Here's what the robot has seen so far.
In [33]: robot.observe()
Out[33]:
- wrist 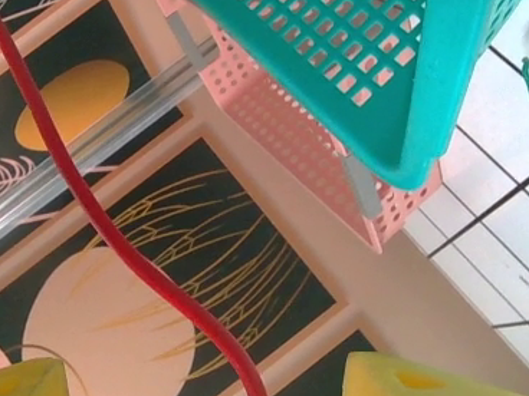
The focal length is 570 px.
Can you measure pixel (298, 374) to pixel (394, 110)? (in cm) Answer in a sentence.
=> It's about 56.0 cm.
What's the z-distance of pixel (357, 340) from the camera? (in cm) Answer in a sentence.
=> That's 76.7 cm.
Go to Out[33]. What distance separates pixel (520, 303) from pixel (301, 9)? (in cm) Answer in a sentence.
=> My estimate is 38.6 cm.
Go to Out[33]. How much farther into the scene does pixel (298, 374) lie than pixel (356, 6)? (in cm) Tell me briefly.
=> Something like 47.0 cm.
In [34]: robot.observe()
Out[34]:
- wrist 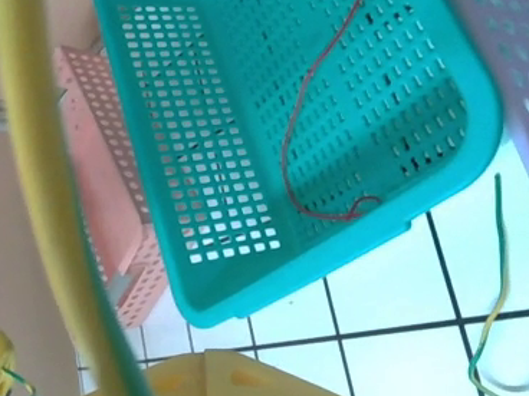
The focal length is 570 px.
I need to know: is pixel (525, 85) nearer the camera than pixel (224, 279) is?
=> yes
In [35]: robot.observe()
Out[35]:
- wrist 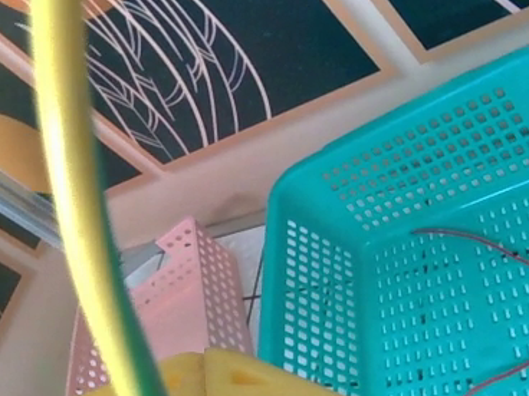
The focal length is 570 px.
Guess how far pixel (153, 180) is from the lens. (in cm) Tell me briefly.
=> Roughly 74.2 cm.
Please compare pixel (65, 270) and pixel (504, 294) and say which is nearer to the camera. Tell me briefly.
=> Pixel (504, 294), it seems.
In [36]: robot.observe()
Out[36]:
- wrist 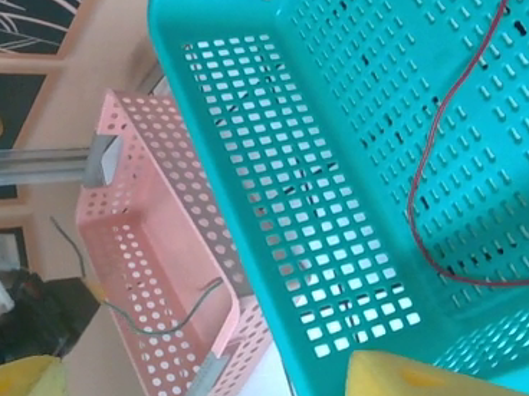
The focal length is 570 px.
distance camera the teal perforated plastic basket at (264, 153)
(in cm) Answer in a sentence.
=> The teal perforated plastic basket at (264, 153) sits about 40.2 cm away.
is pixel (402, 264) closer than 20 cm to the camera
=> no
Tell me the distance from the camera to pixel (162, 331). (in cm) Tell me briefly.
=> Close to 61.5 cm.
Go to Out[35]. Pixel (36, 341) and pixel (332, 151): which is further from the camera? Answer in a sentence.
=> Pixel (36, 341) is further away.
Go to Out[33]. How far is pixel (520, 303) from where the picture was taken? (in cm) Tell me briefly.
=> 55.5 cm, roughly.
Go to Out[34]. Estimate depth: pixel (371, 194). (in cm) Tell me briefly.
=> Estimated at 40.5 cm.
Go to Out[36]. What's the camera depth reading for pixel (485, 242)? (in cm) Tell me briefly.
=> Around 35.1 cm.
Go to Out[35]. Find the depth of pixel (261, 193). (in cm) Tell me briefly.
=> 71.5 cm or so.
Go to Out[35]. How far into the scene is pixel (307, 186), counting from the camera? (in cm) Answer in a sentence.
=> I'd estimate 53.6 cm.
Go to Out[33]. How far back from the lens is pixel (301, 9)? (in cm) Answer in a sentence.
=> It's 30.0 cm away.
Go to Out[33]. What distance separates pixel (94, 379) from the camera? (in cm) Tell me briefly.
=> Around 77.4 cm.
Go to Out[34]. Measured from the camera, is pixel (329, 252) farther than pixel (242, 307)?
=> no
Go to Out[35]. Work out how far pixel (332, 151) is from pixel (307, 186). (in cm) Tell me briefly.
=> Around 4.3 cm, point to point.
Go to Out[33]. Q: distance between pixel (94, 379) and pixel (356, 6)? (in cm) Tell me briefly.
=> About 66.1 cm.
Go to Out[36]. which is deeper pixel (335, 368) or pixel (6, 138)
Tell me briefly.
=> Pixel (6, 138), I'd say.
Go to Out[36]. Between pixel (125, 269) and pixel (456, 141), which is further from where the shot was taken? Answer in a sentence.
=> Pixel (125, 269), it's more distant.
